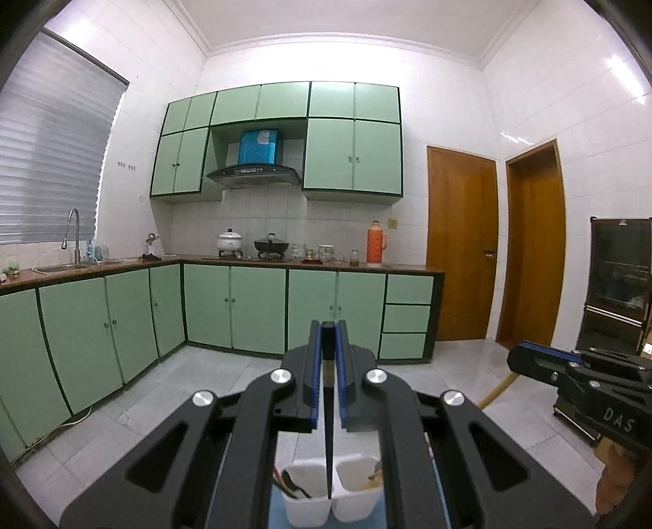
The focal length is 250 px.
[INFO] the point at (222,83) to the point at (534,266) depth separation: 1.1 feet.
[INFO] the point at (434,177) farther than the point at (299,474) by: 6.5 feet.
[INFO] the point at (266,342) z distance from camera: 6.2 feet.
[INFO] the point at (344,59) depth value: 7.0 feet.
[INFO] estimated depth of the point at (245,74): 7.2 feet.
